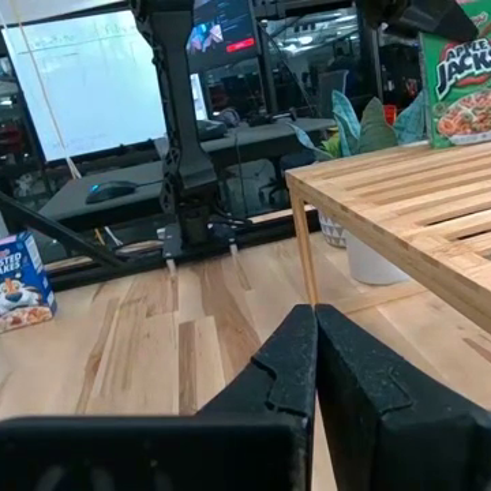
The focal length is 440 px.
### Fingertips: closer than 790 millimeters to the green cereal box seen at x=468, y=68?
Yes

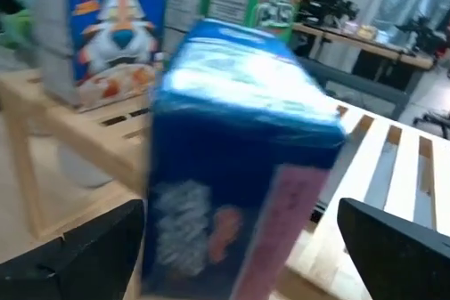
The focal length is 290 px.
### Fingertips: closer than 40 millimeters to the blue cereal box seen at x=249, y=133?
No

